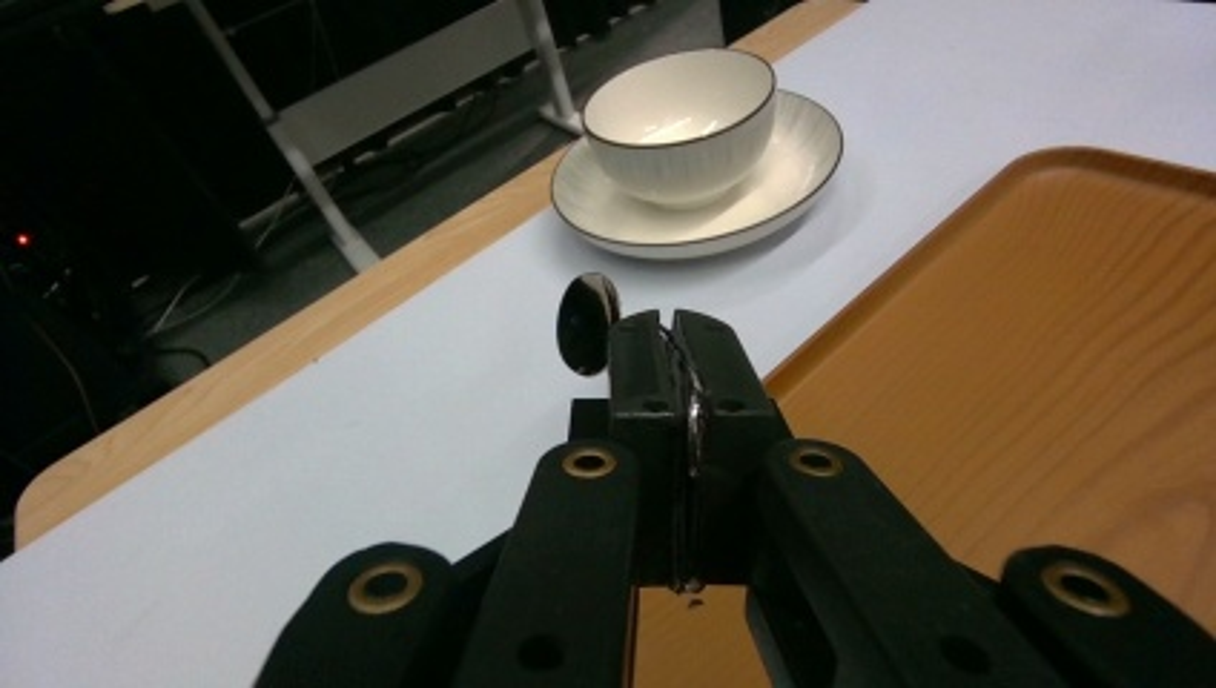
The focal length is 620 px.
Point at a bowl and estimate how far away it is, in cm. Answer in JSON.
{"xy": [678, 118], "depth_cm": 41.0}
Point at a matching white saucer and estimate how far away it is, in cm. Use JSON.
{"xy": [672, 225], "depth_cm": 38.6}
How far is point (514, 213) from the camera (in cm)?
49.5
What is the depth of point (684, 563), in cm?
8.6
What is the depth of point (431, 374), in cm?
35.8
